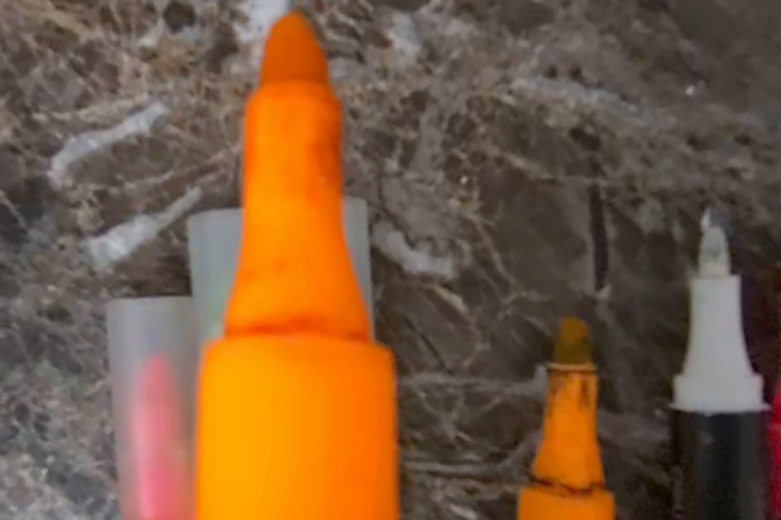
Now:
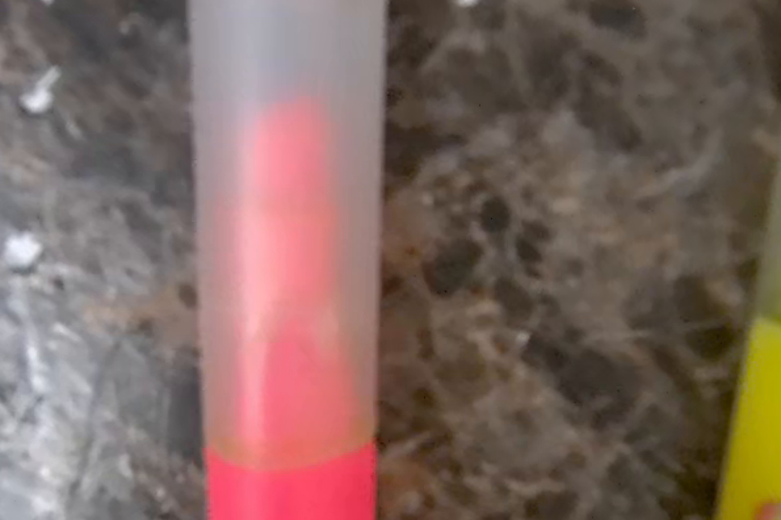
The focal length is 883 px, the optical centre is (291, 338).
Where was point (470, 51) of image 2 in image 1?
out of view
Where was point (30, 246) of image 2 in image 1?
out of view
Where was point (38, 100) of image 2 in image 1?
out of view
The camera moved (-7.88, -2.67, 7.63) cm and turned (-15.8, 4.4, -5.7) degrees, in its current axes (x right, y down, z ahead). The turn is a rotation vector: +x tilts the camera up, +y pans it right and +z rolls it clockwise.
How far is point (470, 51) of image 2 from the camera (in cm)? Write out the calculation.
In image 1: out of view, so can't triangulate
Estimated depth ≈ 7.5 cm
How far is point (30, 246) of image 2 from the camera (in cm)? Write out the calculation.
In image 1: out of view, so can't triangulate
Estimated depth ≈ 8.1 cm
